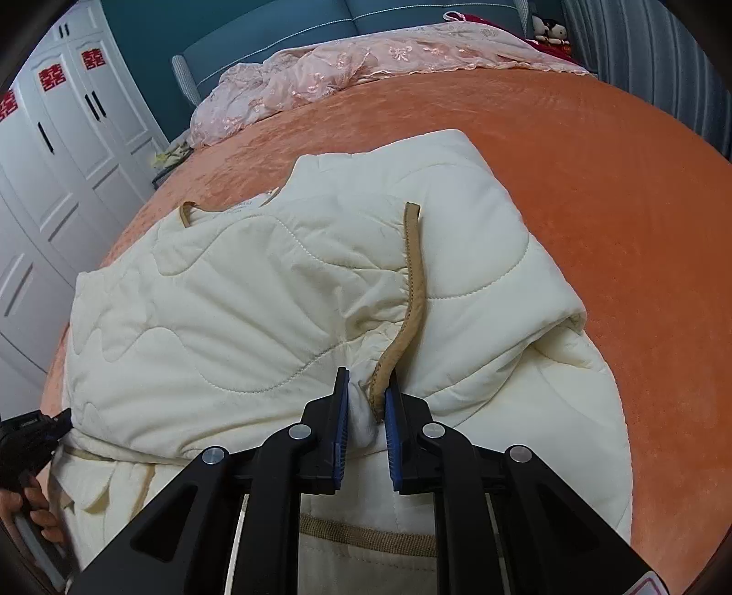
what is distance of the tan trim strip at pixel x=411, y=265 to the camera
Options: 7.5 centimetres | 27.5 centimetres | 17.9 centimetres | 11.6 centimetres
11.6 centimetres
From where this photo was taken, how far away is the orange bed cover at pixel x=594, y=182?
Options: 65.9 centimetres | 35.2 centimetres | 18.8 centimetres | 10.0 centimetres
18.8 centimetres
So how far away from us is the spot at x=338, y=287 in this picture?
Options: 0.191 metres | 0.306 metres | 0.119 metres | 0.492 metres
0.119 metres
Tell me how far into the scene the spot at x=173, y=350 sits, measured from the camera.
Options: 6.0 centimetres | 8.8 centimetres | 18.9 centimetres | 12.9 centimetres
12.9 centimetres
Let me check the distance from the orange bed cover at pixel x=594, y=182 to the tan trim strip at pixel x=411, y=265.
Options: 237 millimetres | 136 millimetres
237 millimetres
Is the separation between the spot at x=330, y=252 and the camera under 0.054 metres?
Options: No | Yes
No
